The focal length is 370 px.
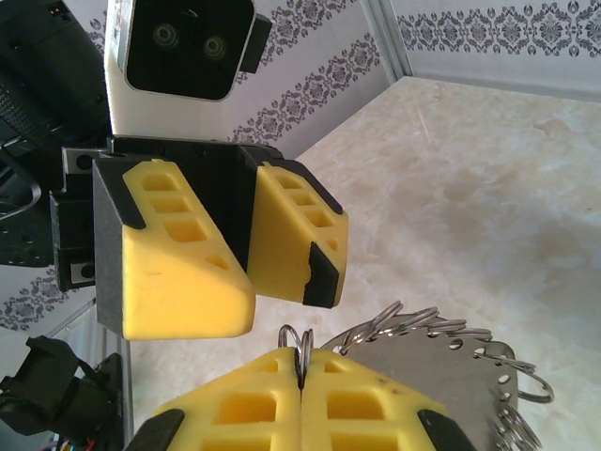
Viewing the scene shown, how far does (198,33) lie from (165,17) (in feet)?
0.041

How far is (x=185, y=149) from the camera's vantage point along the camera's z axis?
0.149 m

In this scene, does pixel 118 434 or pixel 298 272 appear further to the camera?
pixel 118 434

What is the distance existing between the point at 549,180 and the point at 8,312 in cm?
89.5

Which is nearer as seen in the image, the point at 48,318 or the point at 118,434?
the point at 118,434

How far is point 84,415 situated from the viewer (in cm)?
44.7

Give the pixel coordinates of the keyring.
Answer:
(441, 377)

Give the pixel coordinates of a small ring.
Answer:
(299, 341)

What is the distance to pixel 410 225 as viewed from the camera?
0.467 meters

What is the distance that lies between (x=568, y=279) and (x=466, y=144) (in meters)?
0.256

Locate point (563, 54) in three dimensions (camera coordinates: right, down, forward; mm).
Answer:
(354, -234, 491)

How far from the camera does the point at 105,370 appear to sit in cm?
54.7

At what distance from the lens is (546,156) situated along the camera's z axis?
437 mm

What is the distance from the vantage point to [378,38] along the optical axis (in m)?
0.755

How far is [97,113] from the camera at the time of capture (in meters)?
0.189

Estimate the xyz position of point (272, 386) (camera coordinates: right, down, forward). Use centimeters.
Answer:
(-0.5, 3.1, 7.2)

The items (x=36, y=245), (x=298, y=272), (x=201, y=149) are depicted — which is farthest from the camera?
(x=36, y=245)

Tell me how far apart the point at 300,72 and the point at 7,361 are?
64.4 centimetres

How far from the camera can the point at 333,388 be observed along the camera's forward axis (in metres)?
0.071
